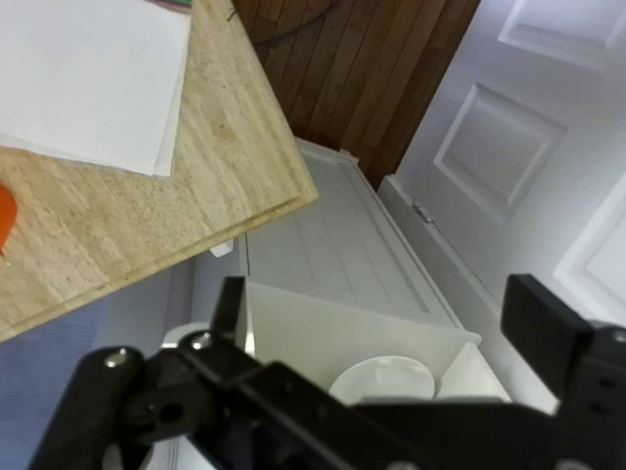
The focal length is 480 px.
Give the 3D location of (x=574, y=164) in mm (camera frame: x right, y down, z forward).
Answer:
(474, -129, 900)

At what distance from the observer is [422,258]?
121.2 centimetres

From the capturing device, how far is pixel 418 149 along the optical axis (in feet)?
4.792

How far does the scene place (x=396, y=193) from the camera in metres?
1.447

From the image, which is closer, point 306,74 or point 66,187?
point 66,187

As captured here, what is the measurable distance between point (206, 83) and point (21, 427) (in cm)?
164.8

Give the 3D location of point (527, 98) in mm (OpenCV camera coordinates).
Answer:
(464, -296, 1073)

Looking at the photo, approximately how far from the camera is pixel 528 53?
1114mm

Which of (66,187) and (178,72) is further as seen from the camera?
(66,187)

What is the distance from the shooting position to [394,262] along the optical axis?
0.893m

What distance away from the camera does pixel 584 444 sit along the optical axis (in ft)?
0.251

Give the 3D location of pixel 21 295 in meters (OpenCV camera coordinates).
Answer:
(-0.309, 0.064, 0.489)

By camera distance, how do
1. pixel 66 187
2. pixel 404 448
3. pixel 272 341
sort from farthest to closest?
pixel 272 341
pixel 66 187
pixel 404 448

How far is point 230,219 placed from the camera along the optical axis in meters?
0.483

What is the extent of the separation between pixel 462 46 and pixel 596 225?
0.770 meters

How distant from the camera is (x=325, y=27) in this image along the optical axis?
131.6 centimetres

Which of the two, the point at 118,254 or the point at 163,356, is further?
the point at 118,254

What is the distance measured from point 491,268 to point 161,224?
75.7 cm

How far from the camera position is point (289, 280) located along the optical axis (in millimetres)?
678

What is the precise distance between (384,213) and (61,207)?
2.578 feet

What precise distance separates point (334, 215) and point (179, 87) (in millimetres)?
608

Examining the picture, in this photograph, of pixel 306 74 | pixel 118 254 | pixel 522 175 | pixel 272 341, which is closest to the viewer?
pixel 118 254
